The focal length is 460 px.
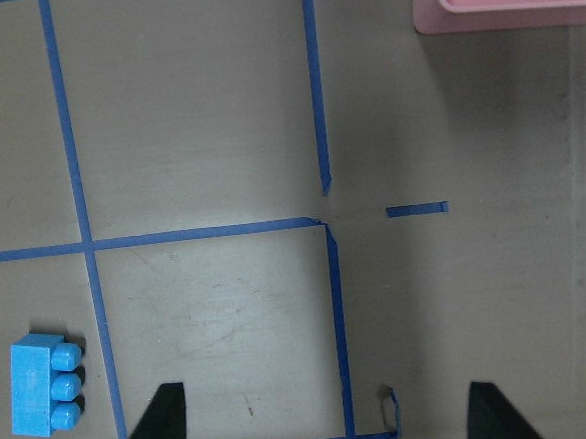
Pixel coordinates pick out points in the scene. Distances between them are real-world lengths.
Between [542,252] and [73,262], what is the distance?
0.47 meters

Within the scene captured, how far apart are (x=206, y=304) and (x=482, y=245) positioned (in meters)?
0.28

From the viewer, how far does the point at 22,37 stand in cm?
43.0

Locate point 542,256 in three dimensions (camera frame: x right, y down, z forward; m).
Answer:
(0.249, 0.037, 0.462)

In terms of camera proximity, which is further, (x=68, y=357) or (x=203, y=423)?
(x=203, y=423)

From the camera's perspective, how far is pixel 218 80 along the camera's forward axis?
17.19 inches

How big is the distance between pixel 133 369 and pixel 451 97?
41.7cm

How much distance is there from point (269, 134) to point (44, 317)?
11.60 inches

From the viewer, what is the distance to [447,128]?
443 mm

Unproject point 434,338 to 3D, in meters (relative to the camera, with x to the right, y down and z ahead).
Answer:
(0.145, 0.122, 0.475)

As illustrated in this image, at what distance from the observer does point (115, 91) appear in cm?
43.8

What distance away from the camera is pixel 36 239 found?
1.507 ft

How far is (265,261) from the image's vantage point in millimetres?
463

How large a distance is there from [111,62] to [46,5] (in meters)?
0.08

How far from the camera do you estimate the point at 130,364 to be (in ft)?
1.57

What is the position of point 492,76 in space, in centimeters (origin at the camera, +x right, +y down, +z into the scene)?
(18.7, -13.4, 43.6)

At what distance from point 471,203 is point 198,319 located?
295 mm

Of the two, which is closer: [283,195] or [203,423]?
[283,195]

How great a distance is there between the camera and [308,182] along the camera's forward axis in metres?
0.45

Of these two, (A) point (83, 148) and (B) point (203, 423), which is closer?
(A) point (83, 148)

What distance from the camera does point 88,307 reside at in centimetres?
47.0
